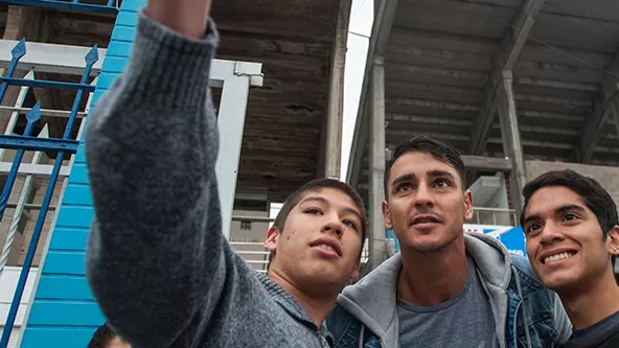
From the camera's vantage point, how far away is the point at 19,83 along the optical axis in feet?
10.4

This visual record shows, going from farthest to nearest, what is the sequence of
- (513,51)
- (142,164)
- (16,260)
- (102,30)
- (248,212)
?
(248,212), (513,51), (102,30), (16,260), (142,164)

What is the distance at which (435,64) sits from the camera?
1438cm

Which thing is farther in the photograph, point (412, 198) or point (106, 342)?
point (106, 342)

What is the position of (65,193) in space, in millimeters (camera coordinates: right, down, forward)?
(-1674, 122, 3645)

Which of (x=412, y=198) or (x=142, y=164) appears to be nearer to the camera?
(x=142, y=164)

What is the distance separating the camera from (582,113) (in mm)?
15618

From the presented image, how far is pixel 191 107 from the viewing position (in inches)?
32.3

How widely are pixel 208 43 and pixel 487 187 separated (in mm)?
14024

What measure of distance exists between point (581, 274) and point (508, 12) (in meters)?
13.0

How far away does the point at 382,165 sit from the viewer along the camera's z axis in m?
12.5

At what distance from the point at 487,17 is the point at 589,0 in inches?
109

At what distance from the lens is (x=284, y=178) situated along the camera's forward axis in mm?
15622

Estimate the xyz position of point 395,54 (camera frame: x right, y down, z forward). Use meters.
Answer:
(2.62, -3.61, 14.13)

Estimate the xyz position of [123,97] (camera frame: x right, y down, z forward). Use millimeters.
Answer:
(-281, -120, 780)

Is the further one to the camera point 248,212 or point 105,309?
point 248,212

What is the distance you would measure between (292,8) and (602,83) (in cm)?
1101

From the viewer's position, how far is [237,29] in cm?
1008

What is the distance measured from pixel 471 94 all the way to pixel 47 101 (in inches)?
458

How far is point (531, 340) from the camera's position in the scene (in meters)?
1.80

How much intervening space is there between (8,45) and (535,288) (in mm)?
3853

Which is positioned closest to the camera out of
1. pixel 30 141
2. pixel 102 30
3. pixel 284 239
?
pixel 284 239

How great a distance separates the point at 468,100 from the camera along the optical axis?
15.4 m
